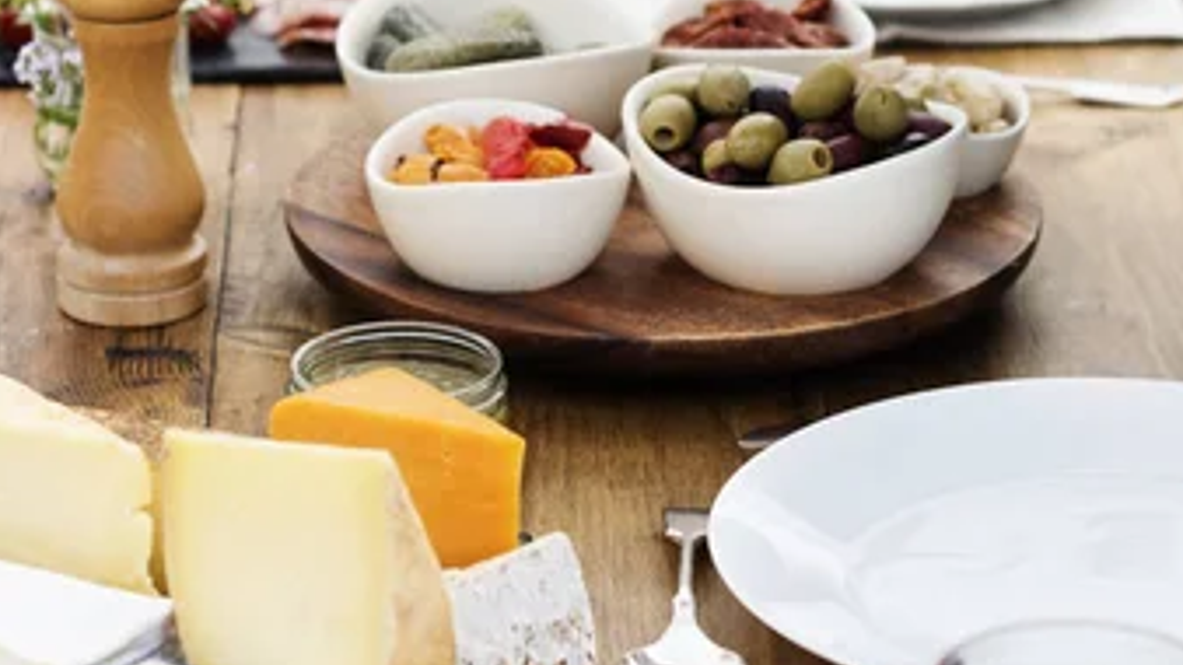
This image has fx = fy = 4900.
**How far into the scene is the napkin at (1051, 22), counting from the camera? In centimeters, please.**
About 223.9 centimeters

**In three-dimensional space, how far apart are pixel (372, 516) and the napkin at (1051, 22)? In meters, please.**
About 0.832 meters

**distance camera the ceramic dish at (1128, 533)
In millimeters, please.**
About 1648 millimeters

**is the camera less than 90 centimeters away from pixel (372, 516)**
No

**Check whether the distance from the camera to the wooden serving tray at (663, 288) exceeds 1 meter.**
Yes

